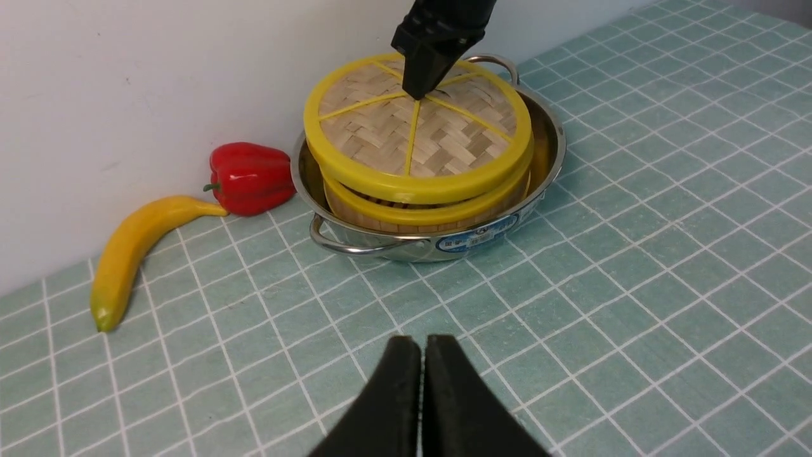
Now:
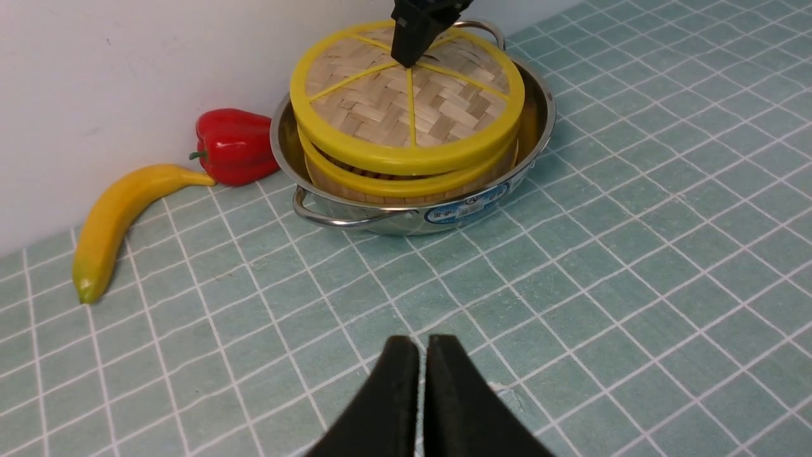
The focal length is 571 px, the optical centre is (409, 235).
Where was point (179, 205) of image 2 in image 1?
[192, 235]
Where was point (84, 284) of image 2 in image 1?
[101, 313]
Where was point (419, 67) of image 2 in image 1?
[428, 100]
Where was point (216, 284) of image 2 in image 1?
[228, 312]
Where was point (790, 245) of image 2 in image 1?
[786, 271]
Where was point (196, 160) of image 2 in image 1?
[210, 191]
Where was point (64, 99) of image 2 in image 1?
[85, 136]
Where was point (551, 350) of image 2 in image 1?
[554, 375]
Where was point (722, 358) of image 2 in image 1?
[720, 382]
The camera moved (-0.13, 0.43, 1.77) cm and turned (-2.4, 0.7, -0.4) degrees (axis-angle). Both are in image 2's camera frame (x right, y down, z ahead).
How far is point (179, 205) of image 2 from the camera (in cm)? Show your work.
Match in image 1: (192, 235)
Lens distortion: small
Without the rotation = (192, 235) rotated by (2.4, -0.7, 0.4) degrees = (184, 209)
Disparity in x = 184 - 179 = 5 px, too small to triangulate
Depth by eye ~ 59.9 cm
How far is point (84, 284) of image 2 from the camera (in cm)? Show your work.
Match in image 1: (101, 313)
Lens distortion: small
Without the rotation = (101, 313) rotated by (2.4, -0.7, 0.4) degrees = (93, 287)
Disparity in x = 93 - 84 = 9 px, too small to triangulate
Depth by eye ~ 51.1 cm
